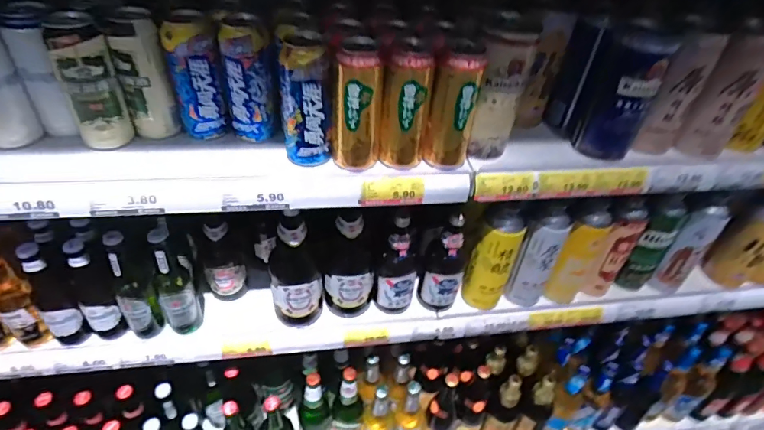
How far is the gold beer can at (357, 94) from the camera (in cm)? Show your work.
Opposite edges: (361, 35), (354, 171)
Actual size: about 17.6 cm
Size in pixels = sqrt((361 - 354)^2 + (171 - 35)^2) = 136 px
Focal length: about 450 px
Distance from the camera = focal length * actual size / size in pixels = 450 * 17.6 / 136 = 58.2 cm
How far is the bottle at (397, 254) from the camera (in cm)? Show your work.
Opposite edges: (399, 209), (395, 313)
Actual size: about 18.9 cm
Size in pixels = sqrt((399 - 395)^2 + (313 - 209)^2) = 104 px
Distance from the camera = focal length * actual size / size in pixels = 450 * 18.9 / 104 = 81.8 cm
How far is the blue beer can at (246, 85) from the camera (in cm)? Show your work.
Opposite edges: (238, 12), (259, 142)
Actual size: about 18.0 cm
Size in pixels = sqrt((259 - 238)^2 + (142 - 12)^2) = 132 px
Distance from the camera = focal length * actual size / size in pixels = 450 * 18.0 / 132 = 61.4 cm
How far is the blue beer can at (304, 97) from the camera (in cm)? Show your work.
Opposite edges: (302, 29), (307, 166)
Actual size: about 18.0 cm
Size in pixels = sqrt((307 - 302)^2 + (166 - 29)^2) = 137 px
Distance from the camera = focal length * actual size / size in pixels = 450 * 18.0 / 137 = 59.1 cm
